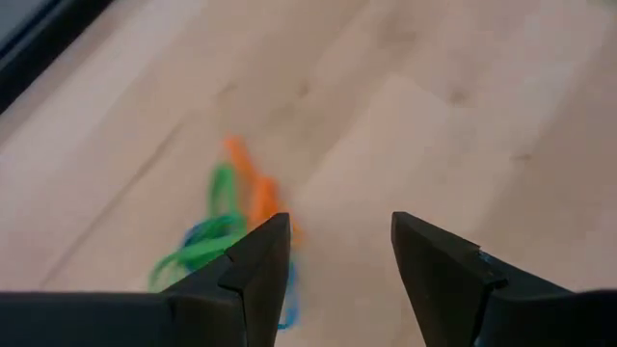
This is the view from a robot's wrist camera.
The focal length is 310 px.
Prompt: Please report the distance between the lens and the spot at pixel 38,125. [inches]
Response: 9 inches.

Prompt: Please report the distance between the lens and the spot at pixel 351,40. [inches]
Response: 8 inches.

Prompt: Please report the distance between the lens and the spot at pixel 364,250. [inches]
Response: 7 inches.

